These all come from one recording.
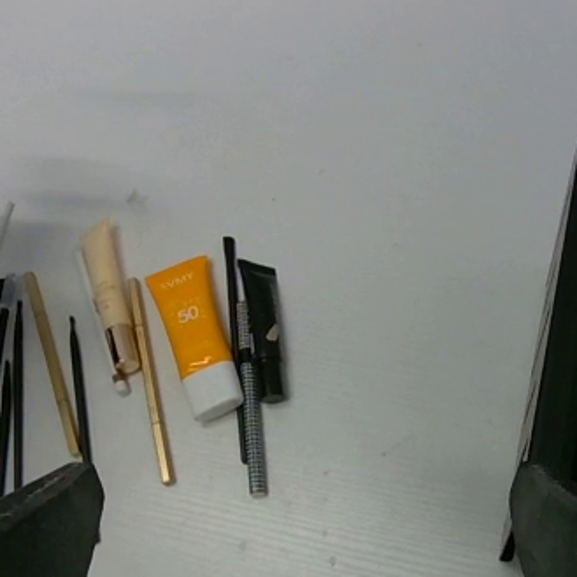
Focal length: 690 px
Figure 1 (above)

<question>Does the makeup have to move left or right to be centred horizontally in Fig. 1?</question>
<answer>right</answer>
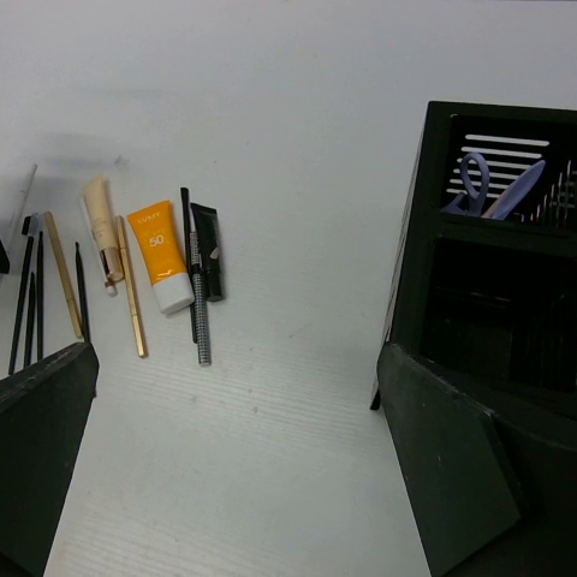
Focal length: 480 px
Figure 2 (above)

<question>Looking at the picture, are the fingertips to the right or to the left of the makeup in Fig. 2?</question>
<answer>right</answer>
